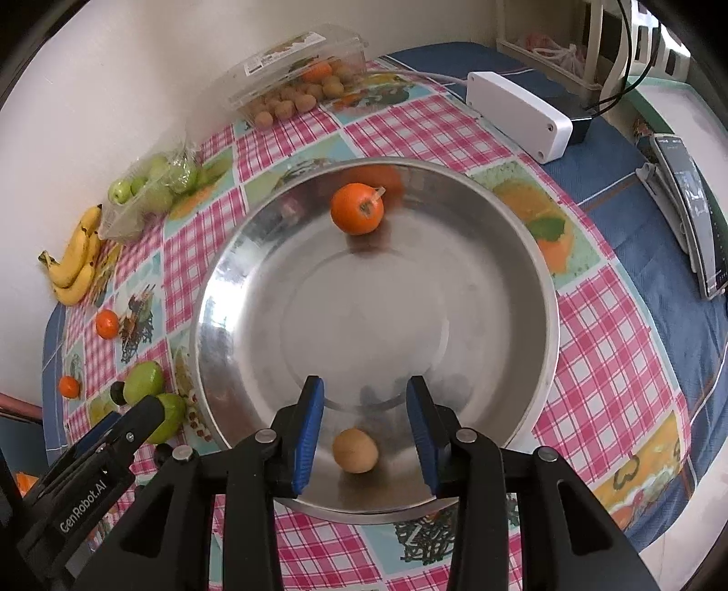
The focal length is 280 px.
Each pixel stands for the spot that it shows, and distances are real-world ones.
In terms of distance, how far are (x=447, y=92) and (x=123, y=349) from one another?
49.0 centimetres

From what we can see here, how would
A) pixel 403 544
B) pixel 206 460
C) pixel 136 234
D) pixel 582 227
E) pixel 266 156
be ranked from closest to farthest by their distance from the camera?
1. pixel 206 460
2. pixel 403 544
3. pixel 582 227
4. pixel 266 156
5. pixel 136 234

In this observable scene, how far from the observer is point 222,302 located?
0.19m

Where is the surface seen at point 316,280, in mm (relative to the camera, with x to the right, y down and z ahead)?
(-34, -23, 200)

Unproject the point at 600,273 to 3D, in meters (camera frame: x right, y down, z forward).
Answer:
(0.174, -0.028, 0.147)

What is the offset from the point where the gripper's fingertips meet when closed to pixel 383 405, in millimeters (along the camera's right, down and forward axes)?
(11, 20, 34)

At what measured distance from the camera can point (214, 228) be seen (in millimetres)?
249

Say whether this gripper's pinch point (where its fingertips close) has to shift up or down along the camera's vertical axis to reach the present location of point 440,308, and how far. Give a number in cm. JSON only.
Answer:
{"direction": "up", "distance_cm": 3.9}

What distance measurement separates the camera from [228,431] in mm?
151

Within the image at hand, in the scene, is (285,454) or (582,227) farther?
(582,227)

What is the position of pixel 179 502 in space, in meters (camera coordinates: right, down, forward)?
(-0.045, 0.047, 0.046)

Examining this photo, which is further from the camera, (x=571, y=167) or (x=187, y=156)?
(x=187, y=156)

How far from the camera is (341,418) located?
16.6 cm

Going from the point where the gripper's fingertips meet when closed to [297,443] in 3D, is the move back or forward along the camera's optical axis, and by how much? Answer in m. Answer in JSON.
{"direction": "back", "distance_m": 0.053}

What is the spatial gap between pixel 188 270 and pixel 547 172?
0.35m

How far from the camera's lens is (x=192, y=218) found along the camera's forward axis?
0.873ft

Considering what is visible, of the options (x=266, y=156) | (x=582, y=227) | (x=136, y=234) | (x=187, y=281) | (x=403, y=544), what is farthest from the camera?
(x=136, y=234)

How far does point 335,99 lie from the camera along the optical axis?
28.0 cm

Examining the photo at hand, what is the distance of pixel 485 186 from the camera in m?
0.19

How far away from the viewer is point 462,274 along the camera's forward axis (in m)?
0.17

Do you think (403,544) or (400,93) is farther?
(400,93)

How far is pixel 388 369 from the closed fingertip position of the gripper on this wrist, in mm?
42

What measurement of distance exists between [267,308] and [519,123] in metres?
0.27

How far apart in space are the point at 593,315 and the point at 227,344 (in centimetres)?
26.2

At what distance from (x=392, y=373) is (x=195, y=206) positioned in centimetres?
29.0

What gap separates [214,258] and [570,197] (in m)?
0.29

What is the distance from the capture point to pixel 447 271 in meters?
0.18
